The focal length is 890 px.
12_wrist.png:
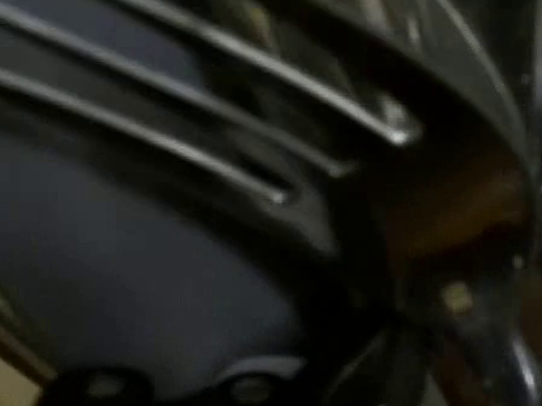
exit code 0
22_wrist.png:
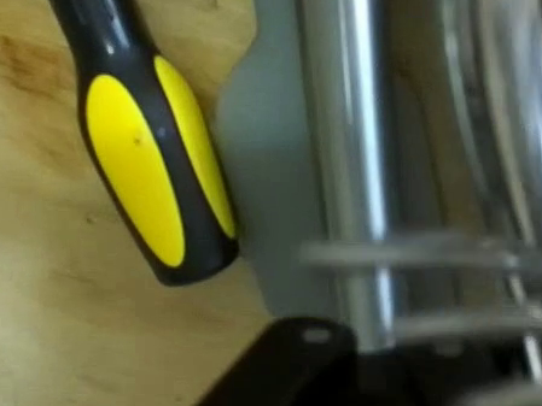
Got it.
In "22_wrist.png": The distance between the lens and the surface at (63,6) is 0.22 m.
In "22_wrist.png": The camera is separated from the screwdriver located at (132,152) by 0.22 m.
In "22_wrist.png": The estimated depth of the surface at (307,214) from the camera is 0.23 m.
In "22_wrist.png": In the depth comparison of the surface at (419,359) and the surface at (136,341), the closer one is the surface at (419,359).
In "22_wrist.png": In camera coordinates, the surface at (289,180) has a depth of 0.23 m.
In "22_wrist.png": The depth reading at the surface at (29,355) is 0.30 m.
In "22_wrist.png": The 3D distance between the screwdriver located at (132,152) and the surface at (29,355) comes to 0.11 m.
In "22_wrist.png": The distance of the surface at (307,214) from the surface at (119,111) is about 0.05 m.
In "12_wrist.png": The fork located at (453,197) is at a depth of 0.12 m.
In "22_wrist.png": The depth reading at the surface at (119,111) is 0.22 m.
